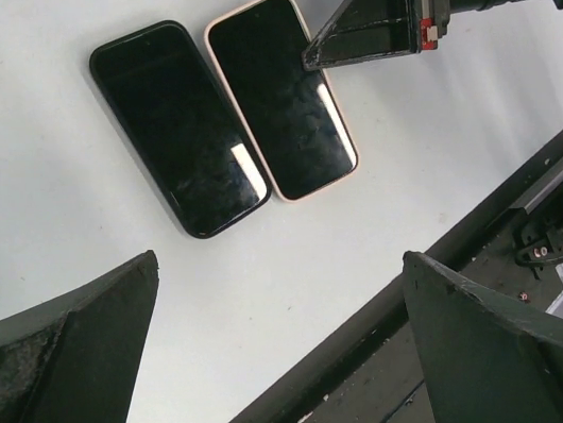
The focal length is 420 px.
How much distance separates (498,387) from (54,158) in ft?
0.922

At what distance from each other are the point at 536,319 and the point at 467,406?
28mm

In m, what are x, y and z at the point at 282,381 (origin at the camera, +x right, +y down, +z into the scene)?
(0.000, 0.140, 0.341)

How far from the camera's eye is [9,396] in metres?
0.070

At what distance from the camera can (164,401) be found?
11.79 inches

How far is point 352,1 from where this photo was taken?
11.61 inches

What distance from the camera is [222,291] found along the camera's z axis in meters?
0.320

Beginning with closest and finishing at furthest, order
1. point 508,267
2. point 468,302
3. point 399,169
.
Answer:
1. point 468,302
2. point 399,169
3. point 508,267

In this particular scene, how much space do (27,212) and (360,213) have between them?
260 mm

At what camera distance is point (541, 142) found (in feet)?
1.603

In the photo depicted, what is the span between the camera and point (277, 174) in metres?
0.331

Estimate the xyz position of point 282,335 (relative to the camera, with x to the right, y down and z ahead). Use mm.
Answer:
(0, 102, 341)

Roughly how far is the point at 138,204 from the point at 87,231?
38mm

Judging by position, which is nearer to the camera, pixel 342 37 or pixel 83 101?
pixel 83 101

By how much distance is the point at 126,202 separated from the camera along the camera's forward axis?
0.292 m

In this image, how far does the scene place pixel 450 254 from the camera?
429mm

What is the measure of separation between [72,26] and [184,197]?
0.137m

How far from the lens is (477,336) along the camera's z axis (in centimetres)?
9.1

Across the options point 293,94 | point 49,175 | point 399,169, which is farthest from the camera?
point 399,169

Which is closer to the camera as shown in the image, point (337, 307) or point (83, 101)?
point (83, 101)

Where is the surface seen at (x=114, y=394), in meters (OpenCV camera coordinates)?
(-0.045, 0.050, 0.111)

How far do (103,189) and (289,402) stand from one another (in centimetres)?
22.5

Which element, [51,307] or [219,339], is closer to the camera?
[51,307]
